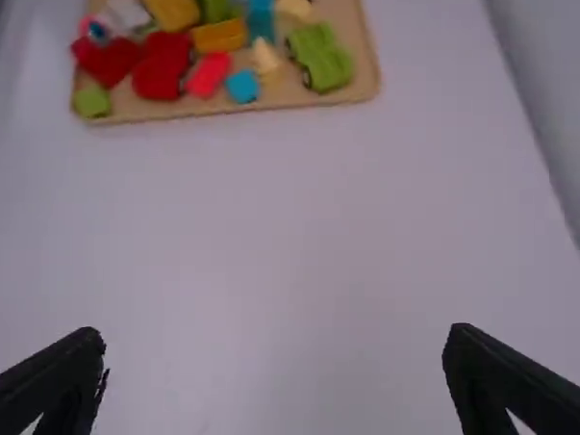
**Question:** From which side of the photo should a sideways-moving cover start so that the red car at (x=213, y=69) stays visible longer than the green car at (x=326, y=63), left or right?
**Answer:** right

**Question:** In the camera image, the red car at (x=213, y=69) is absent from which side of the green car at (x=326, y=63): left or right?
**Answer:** right

